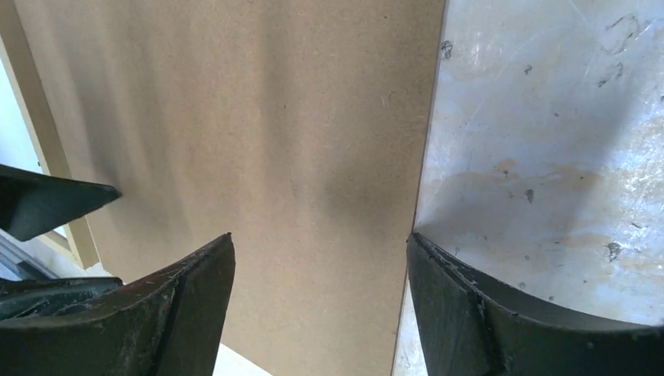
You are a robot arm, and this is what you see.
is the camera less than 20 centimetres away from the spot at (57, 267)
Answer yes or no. No.
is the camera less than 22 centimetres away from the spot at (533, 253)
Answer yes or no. Yes.
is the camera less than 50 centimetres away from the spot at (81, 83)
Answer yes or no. Yes.
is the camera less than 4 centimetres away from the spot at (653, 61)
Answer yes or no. No.
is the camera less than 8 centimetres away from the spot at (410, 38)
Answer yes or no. No.
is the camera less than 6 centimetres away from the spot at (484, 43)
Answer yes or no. No.
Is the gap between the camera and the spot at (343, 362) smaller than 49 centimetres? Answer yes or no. Yes.
